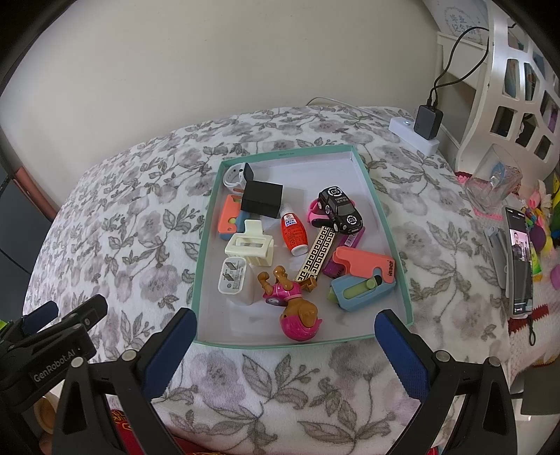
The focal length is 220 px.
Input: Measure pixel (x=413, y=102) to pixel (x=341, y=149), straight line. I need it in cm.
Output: 40.4 cm.
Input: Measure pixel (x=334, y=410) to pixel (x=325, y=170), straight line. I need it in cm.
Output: 33.7 cm.
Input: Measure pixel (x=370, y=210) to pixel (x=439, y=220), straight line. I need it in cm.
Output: 11.6 cm.
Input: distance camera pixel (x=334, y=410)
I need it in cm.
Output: 16.9 cm.
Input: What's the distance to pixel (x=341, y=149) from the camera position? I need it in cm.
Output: 33.4 cm.
